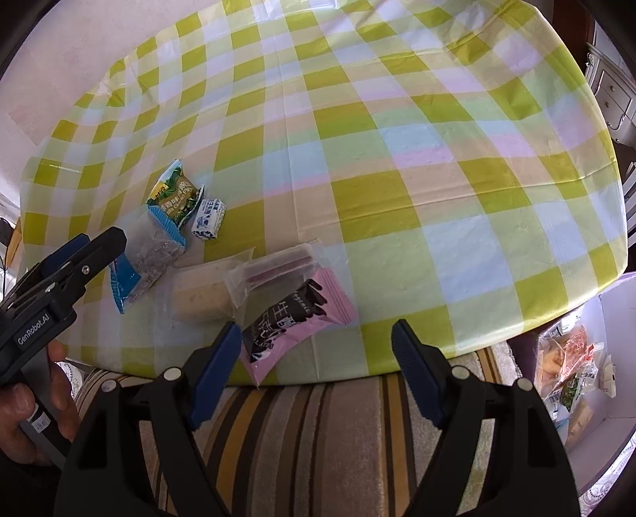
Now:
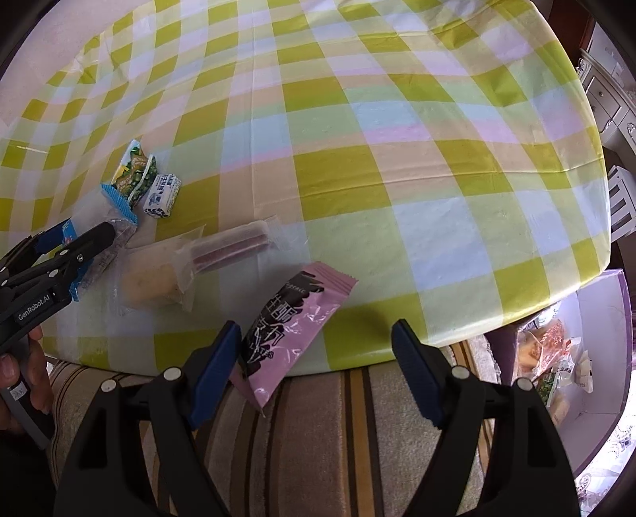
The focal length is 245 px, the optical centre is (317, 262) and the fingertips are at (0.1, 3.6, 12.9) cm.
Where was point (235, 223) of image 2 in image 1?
[282, 245]
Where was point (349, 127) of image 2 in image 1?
[379, 153]
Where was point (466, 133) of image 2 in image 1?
[486, 151]
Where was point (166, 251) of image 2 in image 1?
[218, 270]
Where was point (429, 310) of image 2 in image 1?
[456, 320]
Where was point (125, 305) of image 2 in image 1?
[175, 319]
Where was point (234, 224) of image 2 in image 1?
[281, 247]
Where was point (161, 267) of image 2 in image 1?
[213, 285]
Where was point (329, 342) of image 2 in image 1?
[367, 350]
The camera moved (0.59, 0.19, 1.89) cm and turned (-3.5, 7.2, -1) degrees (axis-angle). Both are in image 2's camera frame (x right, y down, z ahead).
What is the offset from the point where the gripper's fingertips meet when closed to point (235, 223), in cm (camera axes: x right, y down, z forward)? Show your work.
Match in image 1: (282, 245)
Lens distortion: too large to triangulate
Estimated depth ≈ 15.2 cm
Right of the camera ≈ -5.3 cm
Down from the camera ≈ -2.5 cm
Offset = (right, down, depth) - fingertips = (-5.3, -2.5, 15.2) - (0.1, 3.6, 12.9) = (-5.4, -6.1, 2.3) cm
Between the fingers? no
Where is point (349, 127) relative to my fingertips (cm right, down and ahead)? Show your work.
Match in image 1: (379, 153)
Lens distortion: too large to triangulate
Estimated depth ≈ 17.2 cm
Right of the camera ≈ 2.5 cm
Down from the camera ≈ -10.6 cm
Offset = (right, down, depth) - fingertips = (2.5, -10.6, 17.2) - (0.1, 3.6, 12.9) = (2.4, -14.2, 4.3) cm
Between the fingers? no
